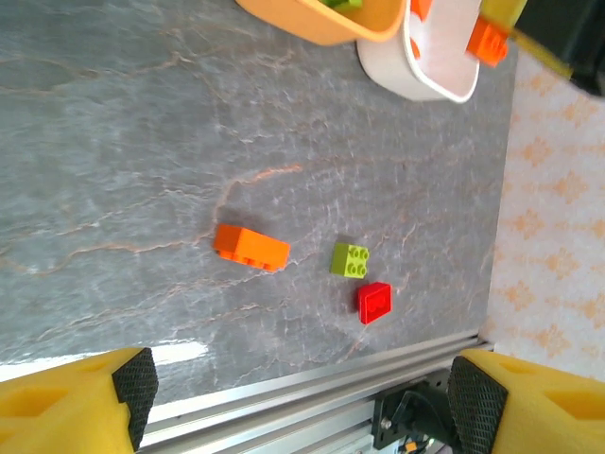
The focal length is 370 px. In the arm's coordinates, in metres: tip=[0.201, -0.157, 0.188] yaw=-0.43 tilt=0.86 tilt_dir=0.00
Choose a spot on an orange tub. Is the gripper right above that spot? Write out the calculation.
Orange tub: pixel (307, 19)
Spot straight below the gripper: (86, 263)
Error right in the picture: about 0.146 m
Error up in the picture: about 0.162 m
Picture right, in the arm's axes = (cos(yaw), sin(yaw)) = (cos(-0.43), sin(-0.43)) = (0.909, -0.417)
Picture up, in the arm's axes = (-sin(yaw), cos(yaw)) = (0.417, 0.909)
Move = error right * picture right + error up * picture up = 0.146 * (0.909, -0.417) + 0.162 * (0.417, 0.909) = (0.200, 0.086) m
Target = tip + move = (0.201, -0.157) + (0.200, 0.086) = (0.401, -0.071) m
Length of the move = sqrt(0.200^2 + 0.086^2) = 0.218 m
Lined up (within 0.02 m)? 0.218 >= 0.02, so no
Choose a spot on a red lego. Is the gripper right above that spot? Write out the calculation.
Red lego: pixel (374, 300)
Spot straight below the gripper: (86, 263)
Error right in the picture: about 0.265 m
Error up in the picture: about -0.082 m
Picture right, in the arm's axes = (cos(yaw), sin(yaw)) = (cos(-0.43), sin(-0.43)) = (0.909, -0.417)
Picture up, in the arm's axes = (-sin(yaw), cos(yaw)) = (0.417, 0.909)
Move = error right * picture right + error up * picture up = 0.265 * (0.909, -0.417) + (-0.082) * (0.417, 0.909) = (0.207, -0.185) m
Target = tip + move = (0.201, -0.157) + (0.207, -0.185) = (0.408, -0.342) m
Length of the move = sqrt(0.207^2 + (-0.185)^2) = 0.278 m
Lined up (within 0.02 m)? 0.278 >= 0.02, so no
